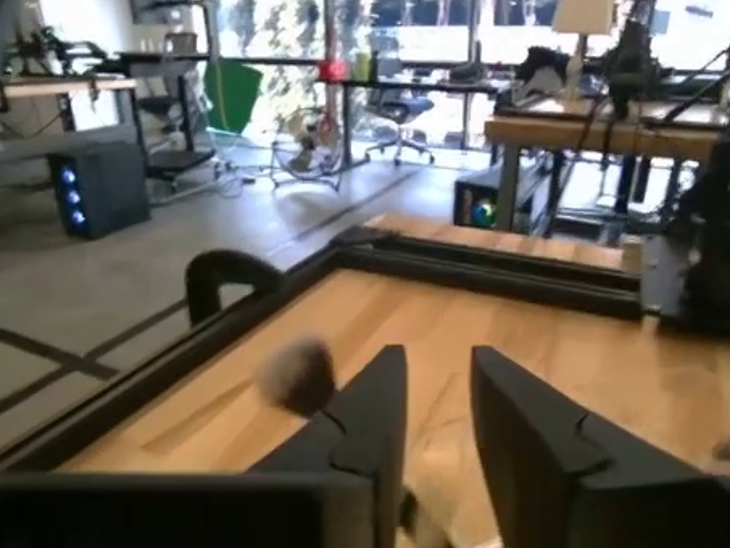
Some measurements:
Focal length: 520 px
Of the surface at (166, 155) and the surface at (263, 316), the one nearer the lens is the surface at (263, 316).
In camera coordinates, the surface at (453, 440) has a depth of 320 mm.
Straight-line distance, the surface at (609, 266) to the surface at (453, 440): 314 mm.
Out of the surface at (609, 266) and the surface at (664, 405), the one further from the camera is the surface at (609, 266).
The surface at (413, 24) and the surface at (545, 345) differ in depth, and the closer of them is the surface at (545, 345).
